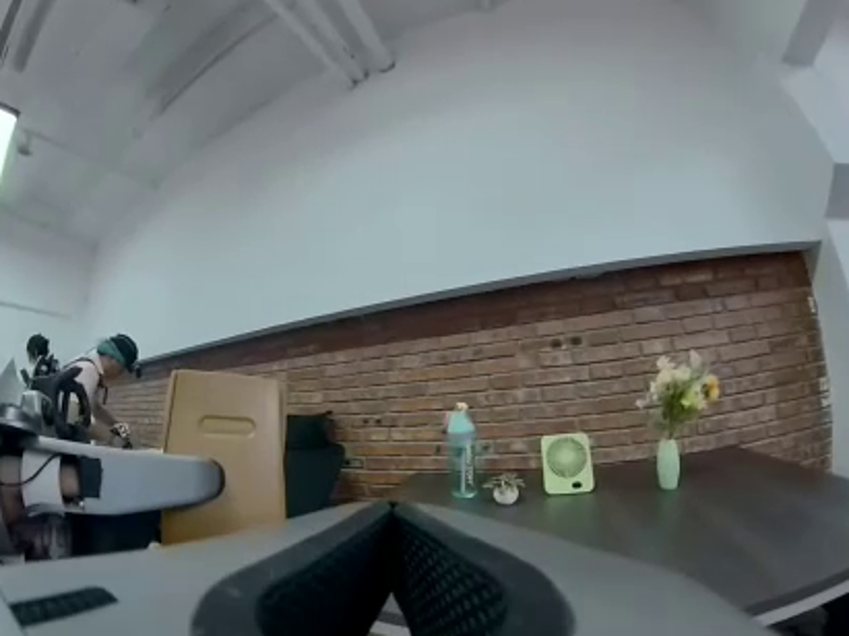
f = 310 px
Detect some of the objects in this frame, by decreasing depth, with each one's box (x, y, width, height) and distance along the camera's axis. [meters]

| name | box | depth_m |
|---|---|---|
| teal water bottle | [446, 403, 31, 95] | 0.850 |
| green square fan | [541, 434, 54, 62] | 0.767 |
| green flower vase | [657, 438, 25, 53] | 0.605 |
| yellow flower bouquet | [638, 351, 81, 87] | 0.571 |

